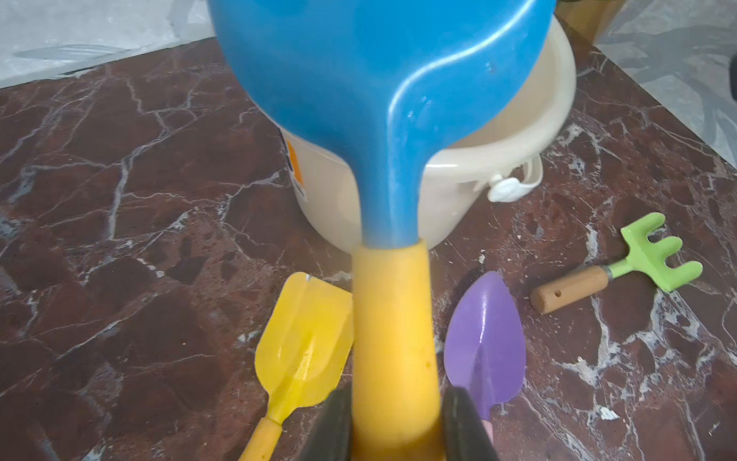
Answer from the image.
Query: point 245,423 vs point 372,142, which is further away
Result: point 245,423
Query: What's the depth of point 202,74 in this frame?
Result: approximately 0.424m
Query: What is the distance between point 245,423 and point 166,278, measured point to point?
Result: approximately 0.130m
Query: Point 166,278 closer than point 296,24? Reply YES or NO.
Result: NO
